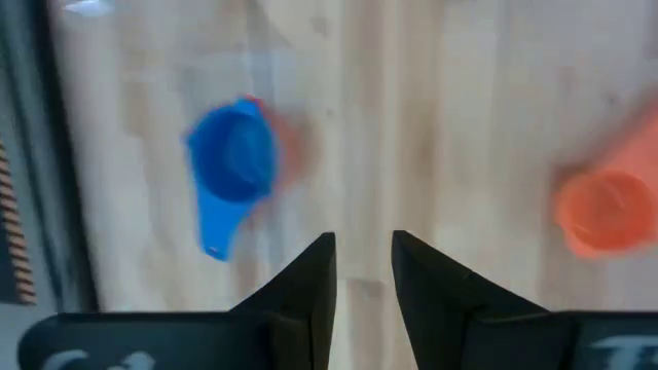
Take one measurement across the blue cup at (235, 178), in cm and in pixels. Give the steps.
Actual size ≈ 6.5 cm
Opposite edges: (196, 184), (275, 174)
Apparent size = √((275 − 196)² + (184 − 174)²) = 80 px
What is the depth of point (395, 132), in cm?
29.2
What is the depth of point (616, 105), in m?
0.25
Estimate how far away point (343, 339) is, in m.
0.34
